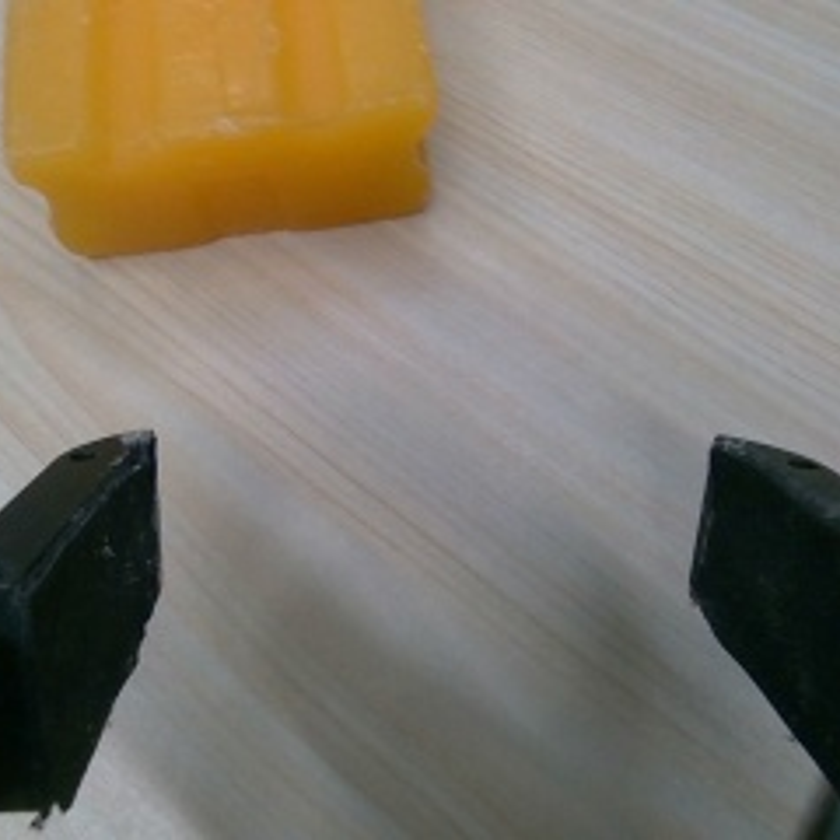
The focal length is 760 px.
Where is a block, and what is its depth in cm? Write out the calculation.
Position in the image: (225, 106)
Opposite edges: (5, 129), (432, 129)
Span in the image = 432 - 5 = 427 px
Physical span ~ 6.8 cm
Depth = focal length * physical span / span in the image = 760 * 6.8 / 427 = 12.1 cm
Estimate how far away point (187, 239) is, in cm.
14.2
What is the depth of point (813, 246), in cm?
13.8
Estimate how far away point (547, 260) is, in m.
0.14
